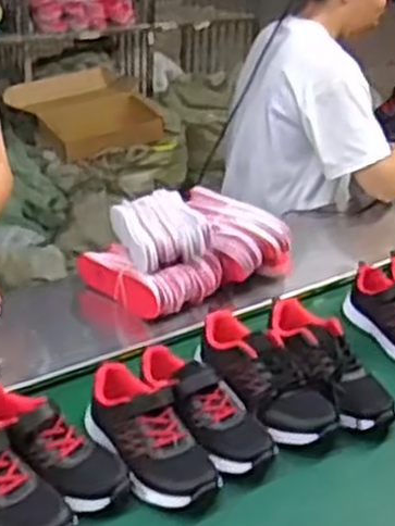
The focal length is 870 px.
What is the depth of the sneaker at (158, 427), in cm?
107.1
